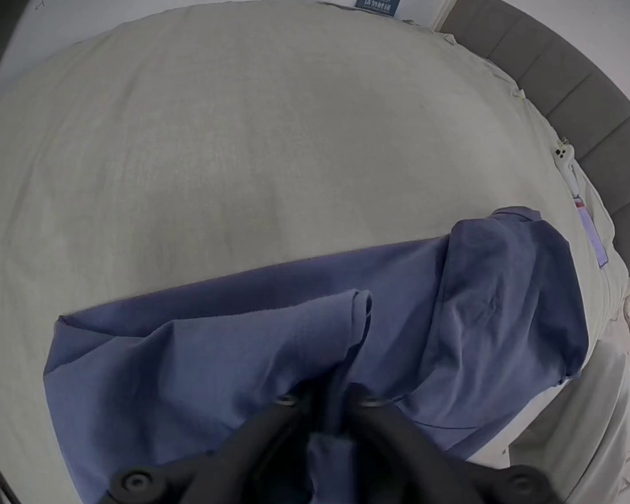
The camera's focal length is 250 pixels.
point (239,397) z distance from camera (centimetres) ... 10.9
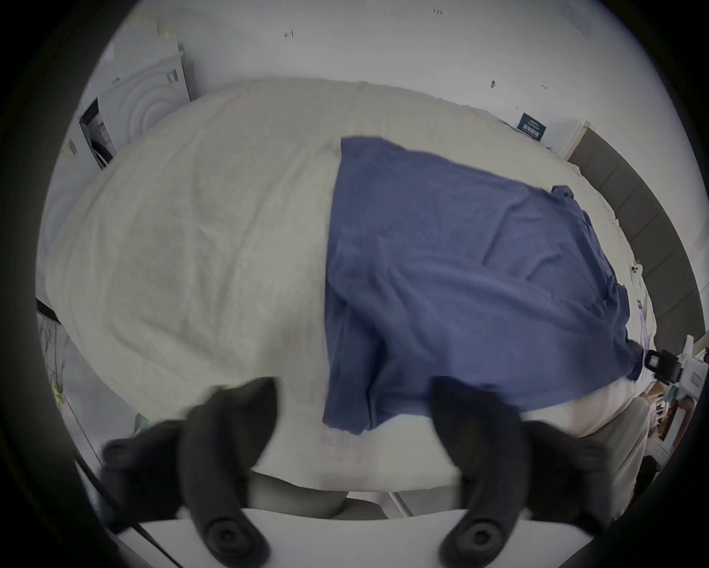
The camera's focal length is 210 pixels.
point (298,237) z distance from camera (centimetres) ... 18.8
